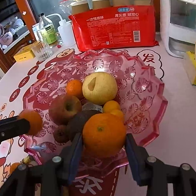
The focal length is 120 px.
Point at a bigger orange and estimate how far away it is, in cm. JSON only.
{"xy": [104, 135], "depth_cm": 10.3}
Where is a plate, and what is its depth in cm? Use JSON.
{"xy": [160, 95], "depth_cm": 17.0}
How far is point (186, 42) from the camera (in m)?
0.250
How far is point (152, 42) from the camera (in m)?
0.354
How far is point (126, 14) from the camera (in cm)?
28.4
